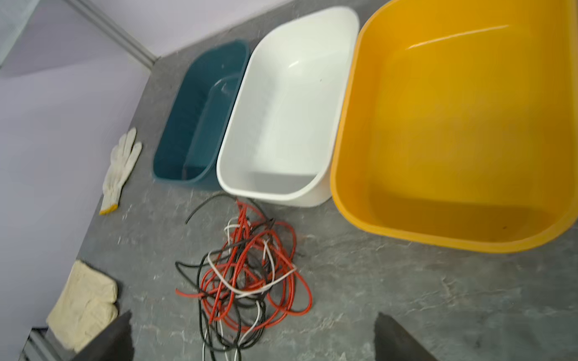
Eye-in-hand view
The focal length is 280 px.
**How much distance separates the camera from the surface at (x=276, y=93) (inches)?**
17.6

**What distance is the surface at (x=173, y=342) from the camera at (inches)?**
15.2

**Tell me the distance from the viewpoint to the surface at (x=503, y=117). I need it in inches.**
11.2

**From the viewpoint of this shot, is the surface at (x=69, y=106) under 57 in away?**
Yes.

**Which sits closer to the camera, the surface at (x=481, y=17) or the surface at (x=548, y=339), in this frame?**
surface at (x=548, y=339)

**From where this photo was taken, how far away is the surface at (x=542, y=195) (inches)?**
9.8

**The surface at (x=69, y=106) and the surface at (x=548, y=339): distance (inches)?**
35.1

